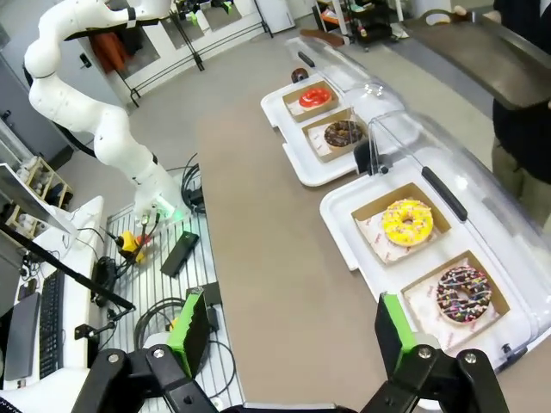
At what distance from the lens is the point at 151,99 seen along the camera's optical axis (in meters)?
3.684

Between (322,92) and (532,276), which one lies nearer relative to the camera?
(532,276)

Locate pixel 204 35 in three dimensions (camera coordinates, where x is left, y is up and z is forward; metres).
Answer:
(0.937, 2.308, 3.550)

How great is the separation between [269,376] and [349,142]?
0.529 metres

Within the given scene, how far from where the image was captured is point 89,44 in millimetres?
2963

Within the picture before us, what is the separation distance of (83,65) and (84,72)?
0.090 metres

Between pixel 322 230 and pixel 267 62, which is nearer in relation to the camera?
pixel 322 230

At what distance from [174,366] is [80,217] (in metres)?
1.338

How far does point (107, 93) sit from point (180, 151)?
5.682 ft

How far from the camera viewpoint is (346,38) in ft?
9.248

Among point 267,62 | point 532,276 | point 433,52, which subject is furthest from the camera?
point 267,62

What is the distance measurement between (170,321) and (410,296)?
615mm

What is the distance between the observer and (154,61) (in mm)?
3618

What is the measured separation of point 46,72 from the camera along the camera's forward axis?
60.3 centimetres

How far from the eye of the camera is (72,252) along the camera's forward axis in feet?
3.400

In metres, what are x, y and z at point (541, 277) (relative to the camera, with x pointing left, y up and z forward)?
(-0.450, -0.110, 0.383)

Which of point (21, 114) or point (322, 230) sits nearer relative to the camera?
point (322, 230)

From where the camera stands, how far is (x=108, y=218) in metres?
1.180

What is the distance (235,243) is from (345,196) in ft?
0.848

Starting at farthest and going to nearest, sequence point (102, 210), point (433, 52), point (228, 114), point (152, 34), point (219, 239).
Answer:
point (152, 34) → point (433, 52) → point (102, 210) → point (228, 114) → point (219, 239)

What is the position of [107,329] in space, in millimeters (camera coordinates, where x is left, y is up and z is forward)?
(484, -333, 761)

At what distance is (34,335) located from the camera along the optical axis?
2.696 feet

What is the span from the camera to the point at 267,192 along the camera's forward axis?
0.740m
